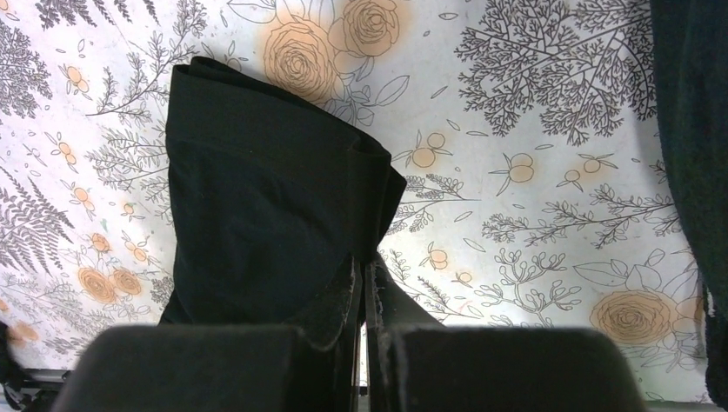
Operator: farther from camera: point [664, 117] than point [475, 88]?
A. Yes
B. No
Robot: B
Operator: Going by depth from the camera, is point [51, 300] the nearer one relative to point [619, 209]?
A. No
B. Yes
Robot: A
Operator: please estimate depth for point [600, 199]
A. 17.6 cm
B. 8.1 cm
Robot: A
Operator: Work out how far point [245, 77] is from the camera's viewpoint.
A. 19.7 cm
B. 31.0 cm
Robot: A
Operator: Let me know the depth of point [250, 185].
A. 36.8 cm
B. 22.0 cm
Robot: B
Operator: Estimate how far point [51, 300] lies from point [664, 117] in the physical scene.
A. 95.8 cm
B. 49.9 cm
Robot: B
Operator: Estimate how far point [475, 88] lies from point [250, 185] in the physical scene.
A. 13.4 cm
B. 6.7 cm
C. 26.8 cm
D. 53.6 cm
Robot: A
